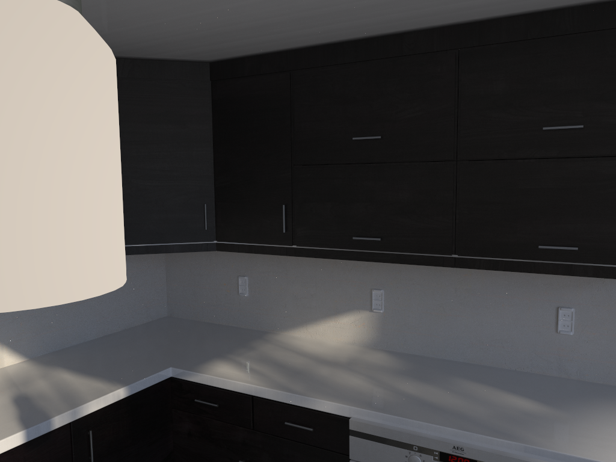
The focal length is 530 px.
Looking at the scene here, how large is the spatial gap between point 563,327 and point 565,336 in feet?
0.13

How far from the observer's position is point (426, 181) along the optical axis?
2.08 m

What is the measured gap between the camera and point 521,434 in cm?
173

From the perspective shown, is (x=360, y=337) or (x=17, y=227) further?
(x=360, y=337)

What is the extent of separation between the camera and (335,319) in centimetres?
272

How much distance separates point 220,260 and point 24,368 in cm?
111

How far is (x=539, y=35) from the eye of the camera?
1.83m

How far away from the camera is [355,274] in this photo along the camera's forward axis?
2.64m

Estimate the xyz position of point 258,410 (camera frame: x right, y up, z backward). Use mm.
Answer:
(-200, -698, -2173)

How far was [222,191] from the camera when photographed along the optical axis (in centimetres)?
257

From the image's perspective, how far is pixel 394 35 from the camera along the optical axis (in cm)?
208

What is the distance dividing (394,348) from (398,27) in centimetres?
144

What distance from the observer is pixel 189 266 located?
125 inches

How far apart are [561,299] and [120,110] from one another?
209 centimetres

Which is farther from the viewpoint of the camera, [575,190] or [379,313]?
[379,313]

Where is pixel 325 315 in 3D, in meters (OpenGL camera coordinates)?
(0.09, -0.39, -2.75)

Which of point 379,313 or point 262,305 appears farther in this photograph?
point 262,305

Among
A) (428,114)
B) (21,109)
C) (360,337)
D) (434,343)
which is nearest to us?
(21,109)

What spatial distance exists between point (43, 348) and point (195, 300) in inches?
34.1

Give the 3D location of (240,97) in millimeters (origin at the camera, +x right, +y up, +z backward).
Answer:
(-310, 654, -2466)

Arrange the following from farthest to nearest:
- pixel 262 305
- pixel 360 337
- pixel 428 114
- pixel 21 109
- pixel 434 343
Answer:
1. pixel 262 305
2. pixel 360 337
3. pixel 434 343
4. pixel 428 114
5. pixel 21 109

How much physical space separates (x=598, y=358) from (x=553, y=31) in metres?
1.27

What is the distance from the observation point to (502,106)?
1912 millimetres
